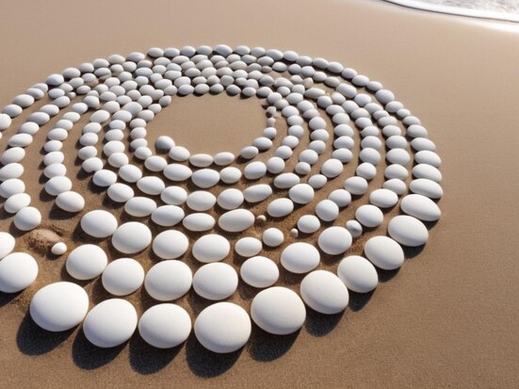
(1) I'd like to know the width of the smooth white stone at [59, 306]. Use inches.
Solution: 2.9
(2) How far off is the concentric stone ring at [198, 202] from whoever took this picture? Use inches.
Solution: 33.0
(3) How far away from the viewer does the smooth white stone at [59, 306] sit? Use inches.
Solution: 26.9
